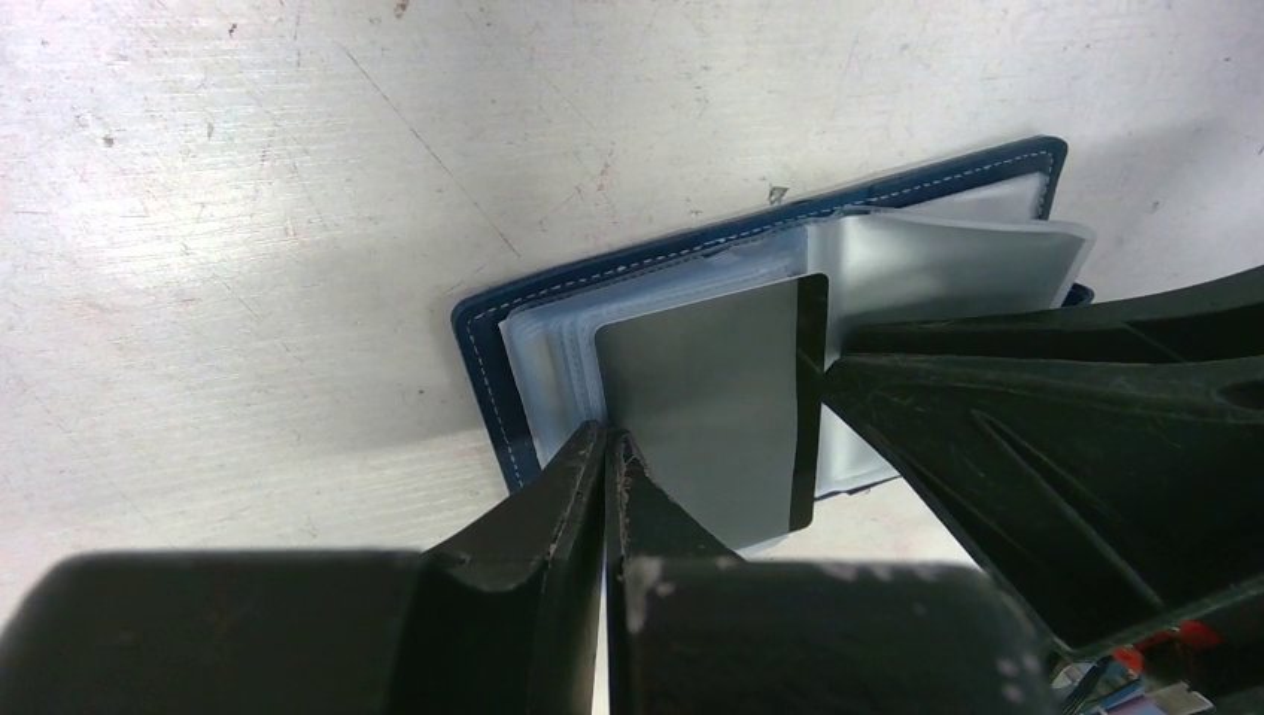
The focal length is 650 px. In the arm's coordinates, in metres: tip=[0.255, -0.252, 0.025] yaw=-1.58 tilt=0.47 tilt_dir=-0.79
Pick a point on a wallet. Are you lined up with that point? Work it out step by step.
Wallet: pixel (923, 245)
Spot straight below the gripper: (586, 398)
Gap right in the image ≈ 0.088 m
Gap up in the image ≈ 0.034 m
Image right, in the arm's axes = (cos(yaw), sin(yaw)) = (cos(-1.58), sin(-1.58)) = (-0.009, -1.000)
Image up, in the arm's axes = (-sin(yaw), cos(yaw)) = (1.000, -0.009)
Move = gap right × image right + gap up × image up = 0.088 × (-0.009, -1.000) + 0.034 × (1.000, -0.009) = (0.033, -0.088) m
New position = tip + move = (0.255, -0.252) + (0.033, -0.088) = (0.288, -0.340) m
Length of the move = √(0.033² + (-0.088)²) = 0.094 m
Lined up (within 0.02 m)? 0.094 ≥ 0.02, so no
